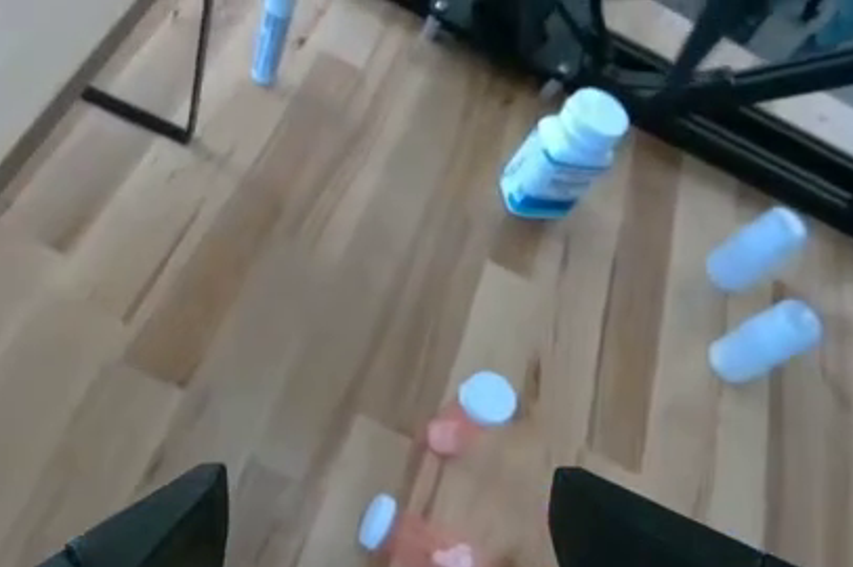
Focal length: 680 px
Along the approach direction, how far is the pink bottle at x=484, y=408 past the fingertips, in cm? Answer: Close to 20.8 centimetres.
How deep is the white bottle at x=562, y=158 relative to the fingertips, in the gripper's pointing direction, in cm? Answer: Looks like 35.0 centimetres.
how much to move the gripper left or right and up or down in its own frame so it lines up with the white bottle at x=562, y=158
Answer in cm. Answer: Move 12.6 centimetres right and 4.3 centimetres up.
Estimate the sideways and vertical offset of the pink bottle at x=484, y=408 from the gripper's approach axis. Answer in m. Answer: It's 0.058 metres right and 0.068 metres down in the gripper's frame.
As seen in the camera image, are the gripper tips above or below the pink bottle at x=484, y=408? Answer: The gripper tips appear below the pink bottle at x=484, y=408 in the camera image.
